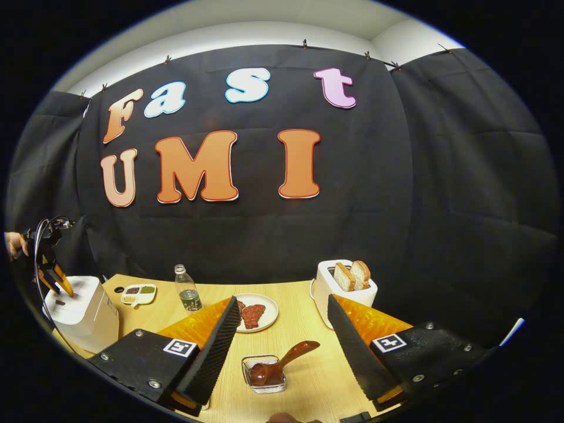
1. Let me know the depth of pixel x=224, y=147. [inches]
That's 26.2 in.
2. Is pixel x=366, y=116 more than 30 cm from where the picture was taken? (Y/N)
Y
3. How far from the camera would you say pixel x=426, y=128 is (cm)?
I'd estimate 57.6 cm.
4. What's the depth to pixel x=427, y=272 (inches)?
It's about 22.8 in away.
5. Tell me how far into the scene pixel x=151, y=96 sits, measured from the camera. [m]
Roughly 0.577 m from the viewpoint.
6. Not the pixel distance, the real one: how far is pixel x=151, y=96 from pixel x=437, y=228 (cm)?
Close to 145.2 cm.
